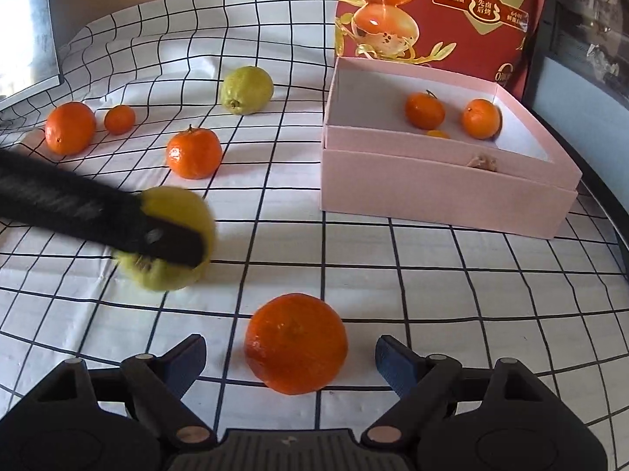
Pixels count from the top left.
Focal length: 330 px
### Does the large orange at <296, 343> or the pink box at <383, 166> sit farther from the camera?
Of the large orange at <296, 343> and the pink box at <383, 166>, the more remote from the camera is the pink box.

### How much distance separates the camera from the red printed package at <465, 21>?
The red printed package at <465, 21> has a depth from the camera of 24.2 centimetres.

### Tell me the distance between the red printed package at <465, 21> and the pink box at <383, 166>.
The red printed package at <465, 21> and the pink box at <383, 166> are 24.8 centimetres apart.

